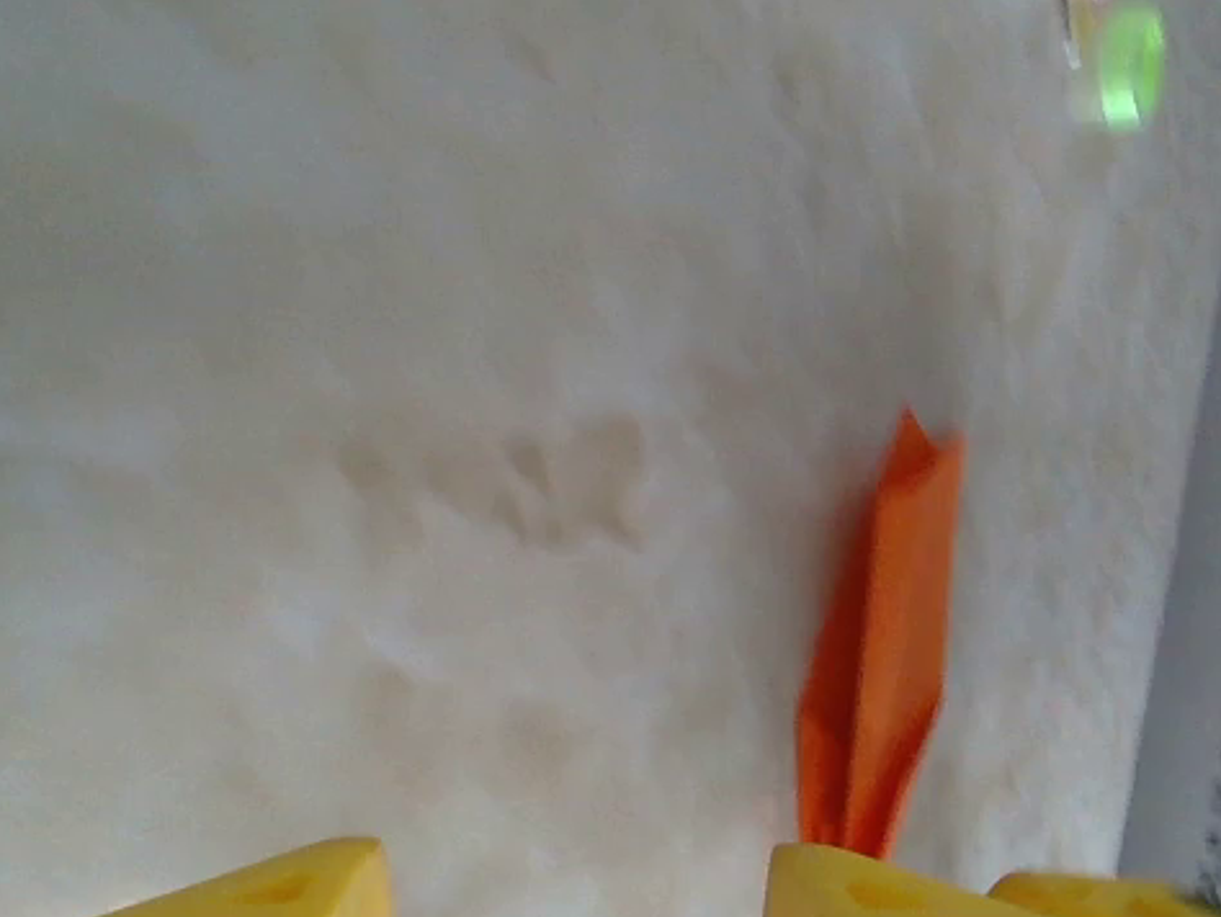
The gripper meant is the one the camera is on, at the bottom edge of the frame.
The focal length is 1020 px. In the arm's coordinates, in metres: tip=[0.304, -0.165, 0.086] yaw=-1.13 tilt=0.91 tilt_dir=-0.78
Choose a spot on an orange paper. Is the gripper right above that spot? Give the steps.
Orange paper: at (871, 699)
Spot straight below the gripper: (170, 708)
Offset right in the image ≈ 0.203 m
Offset up in the image ≈ -0.052 m
Image right, in the arm's axes = (cos(yaw), sin(yaw)) = (cos(-1.13), sin(-1.13)) = (0.427, -0.904)
Image up, in the arm's axes = (-sin(yaw), cos(yaw)) = (0.904, 0.427)
Move = offset right × image right + offset up × image up = 0.203 × (0.427, -0.904) + (-0.052) × (0.904, 0.427) = (0.040, -0.206) m
New position = tip + move = (0.304, -0.165) + (0.040, -0.206) = (0.344, -0.371) m
Length of the move = √(0.040² + (-0.206)²) = 0.210 m
Lined up (within 0.02 m)? 0.210 ≥ 0.02, so no
